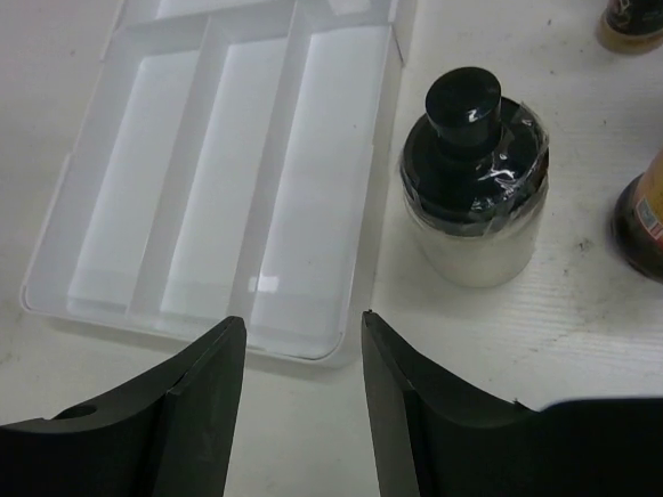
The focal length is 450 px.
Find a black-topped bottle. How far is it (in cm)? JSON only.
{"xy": [476, 152], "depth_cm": 16.2}
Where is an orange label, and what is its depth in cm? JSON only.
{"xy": [659, 188], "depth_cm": 18.5}
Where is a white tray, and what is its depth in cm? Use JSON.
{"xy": [225, 174], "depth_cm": 35.8}
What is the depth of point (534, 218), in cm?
19.3
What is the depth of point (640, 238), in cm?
21.4
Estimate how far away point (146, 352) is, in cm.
34.1
